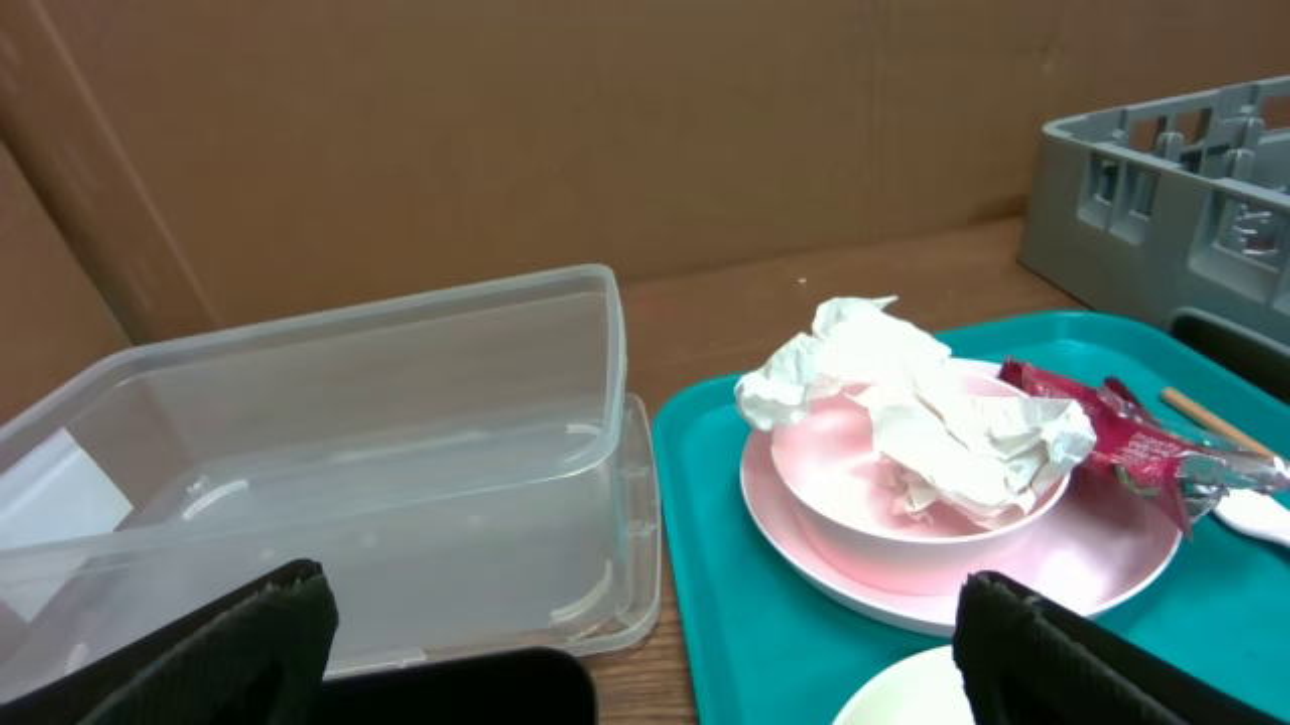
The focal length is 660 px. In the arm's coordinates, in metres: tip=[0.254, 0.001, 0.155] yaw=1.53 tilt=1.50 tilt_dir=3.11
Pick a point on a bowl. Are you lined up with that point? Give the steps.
Bowl: at (901, 554)
Spot straight below the gripper: below the picture
Gap right in the picture ≈ 0.078 m
Gap up in the picture ≈ 0.107 m
Picture right, in the arm's axes = (cos(yaw), sin(yaw)) = (cos(1.53), sin(1.53)) = (0.041, 0.999)
Picture up, in the arm's axes = (-sin(yaw), cos(yaw)) = (-0.999, 0.041)
Move = gap right × picture right + gap up × picture up = 0.078 × (0.041, 0.999) + 0.107 × (-0.999, 0.041) = (-0.104, 0.082) m
New position = tip + move = (0.254, 0.001) + (-0.104, 0.082) = (0.150, 0.083) m
Length of the move = √((-0.104)² + 0.082²) = 0.132 m
Lined up (within 0.02 m)? 0.132 ≥ 0.02, so no
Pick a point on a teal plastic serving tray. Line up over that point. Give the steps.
Teal plastic serving tray: at (787, 651)
Spot straight below the gripper: below the picture
Gap right in the picture ≈ 0.033 m
Gap up in the picture ≈ 0.103 m
Picture right, in the arm's axes = (cos(yaw), sin(yaw)) = (cos(1.53), sin(1.53)) = (0.041, 0.999)
Picture up, in the arm's axes = (-sin(yaw), cos(yaw)) = (-0.999, 0.041)
Move = gap right × picture right + gap up × picture up = 0.033 × (0.041, 0.999) + 0.103 × (-0.999, 0.041) = (-0.102, 0.037) m
New position = tip + move = (0.254, 0.001) + (-0.102, 0.037) = (0.152, 0.038) m
Length of the move = √((-0.102)² + 0.037²) = 0.109 m
Lined up before moving (within 0.02 m)? 0.109 ≥ 0.02, so no
